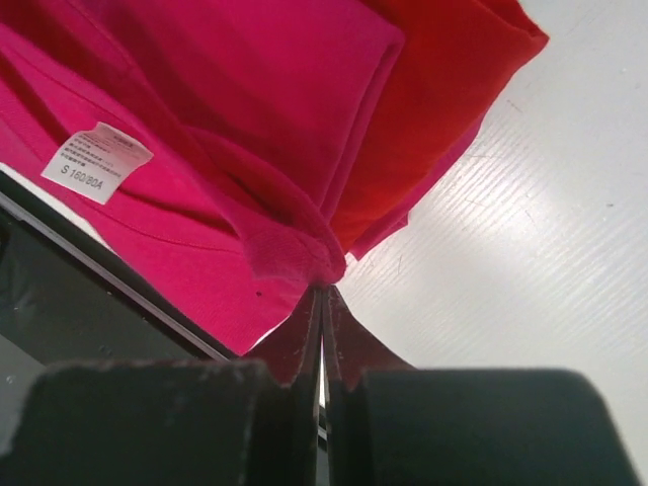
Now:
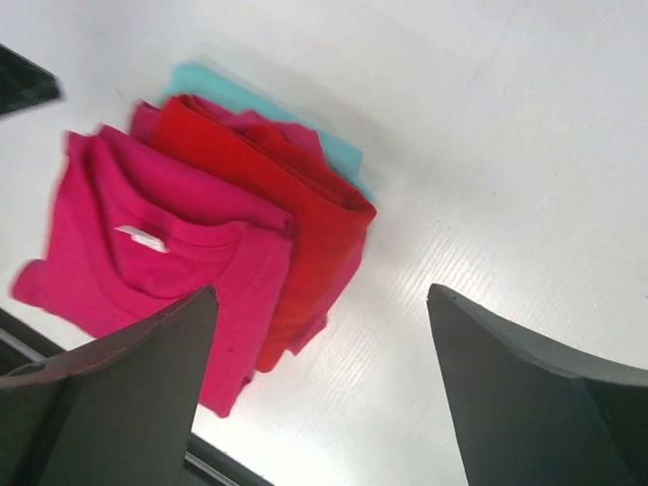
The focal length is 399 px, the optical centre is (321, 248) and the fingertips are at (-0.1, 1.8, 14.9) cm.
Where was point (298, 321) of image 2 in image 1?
[372, 216]
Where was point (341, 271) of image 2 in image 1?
[454, 147]
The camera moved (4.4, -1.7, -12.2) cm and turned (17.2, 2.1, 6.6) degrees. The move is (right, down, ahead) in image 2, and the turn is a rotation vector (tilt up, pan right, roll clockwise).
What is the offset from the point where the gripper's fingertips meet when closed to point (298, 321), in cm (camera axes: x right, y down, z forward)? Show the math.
Same point in image 1: (372, 216)
Lens distortion: small
With the camera's turn undone = (372, 216) rotated by (-17.2, -2.1, -6.6) degrees = (361, 332)
Shift in x = 361 - 298 = 63 px
Pixels from centre = 361 - 321 = 40 px
Depth = (focal length · move right - pixels from centre · move ahead) / shift = (399 · 4.4 - 40 · (-12.2)) / 63 = (1755.6 - (-488)) / 63 = 2243.6 / 63 = 35.6 cm
Right of the camera = (x - centre x) · depth / focal length = (298 - 321) · 35.6 / 399 = -2.1 cm
Down from the camera = (y - centre y) · depth / focal length = (321 - 248) · 35.6 / 399 = 6.5 cm
Offset = (right, down, depth) - fingertips = (-2.1, 6.5, 35.6) - (-0.1, 1.8, 14.9) = (-2.0, 4.7, 20.7) cm
If I closed now, would that point be between the fingertips? no
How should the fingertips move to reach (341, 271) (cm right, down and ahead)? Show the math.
Same point in image 1: (454, 147)
Lens distortion: small
With the camera's turn undone = (454, 147) rotated by (-17.2, -2.1, -6.6) degrees = (429, 256)
Shift in x = 429 - 341 = 88 px
Pixels from centre = 429 - 321 = 108 px
Depth = (focal length · move right - pixels from centre · move ahead) / shift = (399 · 4.4 - 108 · (-12.2)) / 88 = (1755.6 - (-1317.6)) / 88 = 3073.2 / 88 = 34.9 cm
Right of the camera = (x - centre x) · depth / focal length = (341 - 321) · 34.9 / 399 = 1.7 cm
Down from the camera = (y - centre y) · depth / focal length = (271 - 248) · 34.9 / 399 = 2.0 cm
Offset = (right, down, depth) - fingertips = (1.7, 2.0, 34.9) - (-0.1, 1.8, 14.9) = (1.8, 0.2, 20.0) cm
If I closed now, would that point be between the fingertips? no
